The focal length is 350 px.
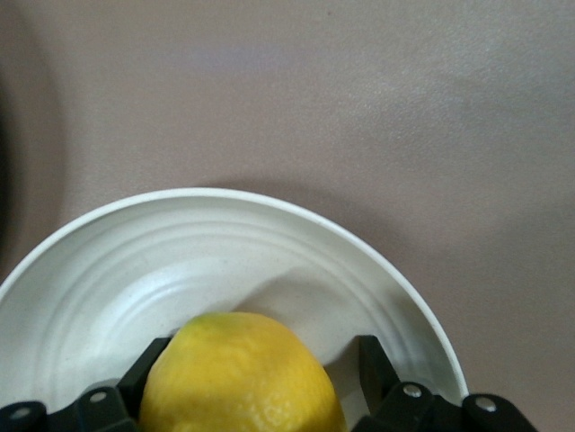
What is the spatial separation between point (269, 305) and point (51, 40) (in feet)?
0.458

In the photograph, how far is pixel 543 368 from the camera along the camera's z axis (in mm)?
139

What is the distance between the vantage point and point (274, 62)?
0.136m

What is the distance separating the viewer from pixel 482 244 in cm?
13.7

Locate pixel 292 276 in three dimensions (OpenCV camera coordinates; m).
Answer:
(0.001, 0.023, 0.134)

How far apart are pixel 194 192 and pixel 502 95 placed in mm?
121

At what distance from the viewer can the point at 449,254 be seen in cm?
13.8

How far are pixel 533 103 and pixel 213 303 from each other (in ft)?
0.478

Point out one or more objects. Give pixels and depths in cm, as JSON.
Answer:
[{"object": "lemon", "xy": [238, 373], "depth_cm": 9.4}]

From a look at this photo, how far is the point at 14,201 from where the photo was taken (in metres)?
0.148

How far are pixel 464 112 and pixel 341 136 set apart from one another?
48 mm

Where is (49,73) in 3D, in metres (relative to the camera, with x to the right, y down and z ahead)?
(-0.100, -0.060, 0.143)

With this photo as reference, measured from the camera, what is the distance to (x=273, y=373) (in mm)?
97

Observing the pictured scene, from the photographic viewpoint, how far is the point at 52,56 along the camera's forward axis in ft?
0.466

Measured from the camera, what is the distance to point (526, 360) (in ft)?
0.457
